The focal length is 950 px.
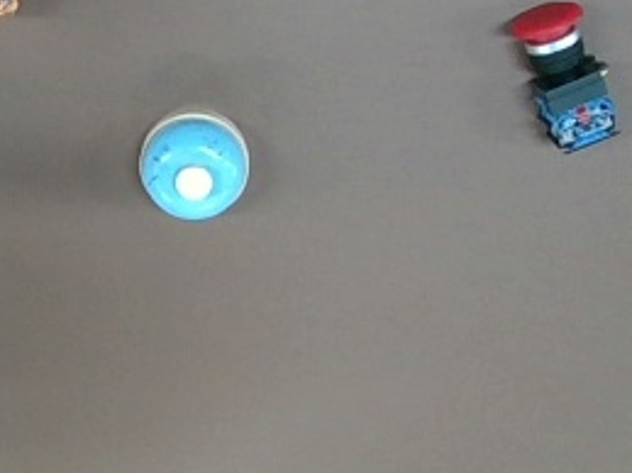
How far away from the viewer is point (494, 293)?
0.60 meters

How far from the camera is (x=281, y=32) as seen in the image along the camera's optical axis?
52.7 centimetres

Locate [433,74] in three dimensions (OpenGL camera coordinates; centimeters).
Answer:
(6.5, 9.3, -54.3)

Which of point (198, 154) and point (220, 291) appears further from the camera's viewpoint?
point (220, 291)

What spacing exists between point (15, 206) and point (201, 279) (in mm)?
121

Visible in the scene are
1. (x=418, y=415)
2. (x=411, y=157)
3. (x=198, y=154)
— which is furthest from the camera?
(x=418, y=415)

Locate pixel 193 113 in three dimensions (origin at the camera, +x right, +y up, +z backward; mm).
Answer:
(-71, 71, -537)

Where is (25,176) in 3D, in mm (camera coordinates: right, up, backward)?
(-173, 36, -546)

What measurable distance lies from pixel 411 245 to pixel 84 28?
0.761ft

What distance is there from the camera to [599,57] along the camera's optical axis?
1.795ft

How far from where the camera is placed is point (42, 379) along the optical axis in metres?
0.59

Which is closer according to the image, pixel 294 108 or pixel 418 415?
pixel 294 108

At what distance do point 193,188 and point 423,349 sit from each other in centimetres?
18.7

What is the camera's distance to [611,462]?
25.48 inches

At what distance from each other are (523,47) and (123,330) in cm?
29.2

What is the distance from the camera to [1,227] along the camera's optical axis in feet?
1.82

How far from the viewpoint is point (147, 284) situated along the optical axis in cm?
57.7

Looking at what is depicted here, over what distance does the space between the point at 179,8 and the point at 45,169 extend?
125mm

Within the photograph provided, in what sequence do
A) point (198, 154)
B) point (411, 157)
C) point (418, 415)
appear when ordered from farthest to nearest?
1. point (418, 415)
2. point (411, 157)
3. point (198, 154)

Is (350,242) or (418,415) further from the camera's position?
(418,415)

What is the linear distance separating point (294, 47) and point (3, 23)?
0.17 metres

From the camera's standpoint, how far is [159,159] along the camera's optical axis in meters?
0.52

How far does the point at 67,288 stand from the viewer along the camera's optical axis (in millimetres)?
574
